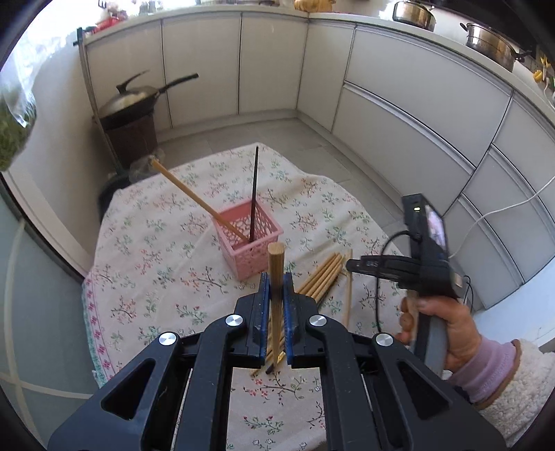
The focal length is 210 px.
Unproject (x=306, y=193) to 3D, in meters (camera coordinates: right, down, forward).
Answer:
(0.068, -0.078, 0.492)

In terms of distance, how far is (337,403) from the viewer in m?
0.042

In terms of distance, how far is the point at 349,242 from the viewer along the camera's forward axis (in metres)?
0.411

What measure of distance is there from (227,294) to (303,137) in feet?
3.652

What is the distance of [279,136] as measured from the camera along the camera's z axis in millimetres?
1188

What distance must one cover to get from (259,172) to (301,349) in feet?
1.574

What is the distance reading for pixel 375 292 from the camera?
13.21 inches

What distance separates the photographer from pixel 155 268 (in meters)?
0.336

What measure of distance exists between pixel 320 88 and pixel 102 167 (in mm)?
1236

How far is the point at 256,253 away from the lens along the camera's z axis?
0.300 metres

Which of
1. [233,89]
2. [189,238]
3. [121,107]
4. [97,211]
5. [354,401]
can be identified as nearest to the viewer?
[354,401]

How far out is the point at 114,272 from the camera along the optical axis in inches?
12.40

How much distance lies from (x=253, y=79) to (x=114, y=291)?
1.214m

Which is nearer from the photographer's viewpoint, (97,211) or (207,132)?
(97,211)

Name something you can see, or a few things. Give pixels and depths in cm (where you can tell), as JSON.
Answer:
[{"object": "white cable", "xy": [502, 207]}, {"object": "floral tablecloth", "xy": [166, 250], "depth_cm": 36.0}, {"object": "pink lattice basket", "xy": [255, 248], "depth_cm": 28.5}, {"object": "wok", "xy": [135, 101], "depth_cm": 59.6}, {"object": "wooden chopstick", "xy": [276, 267], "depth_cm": 11.5}]

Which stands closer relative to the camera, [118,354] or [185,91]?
[118,354]

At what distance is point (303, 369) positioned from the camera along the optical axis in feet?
0.848

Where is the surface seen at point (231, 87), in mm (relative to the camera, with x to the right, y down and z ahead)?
(-256, -785, 1005)
